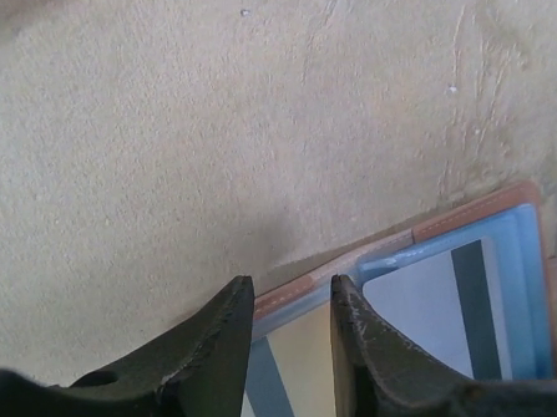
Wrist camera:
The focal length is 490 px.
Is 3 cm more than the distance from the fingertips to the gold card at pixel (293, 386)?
no
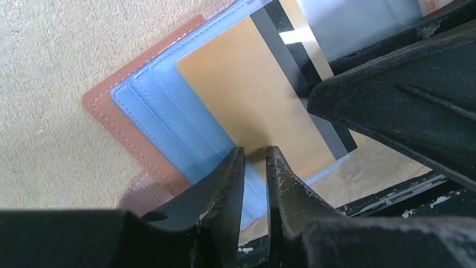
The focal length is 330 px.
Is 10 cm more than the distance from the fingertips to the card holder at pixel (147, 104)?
yes
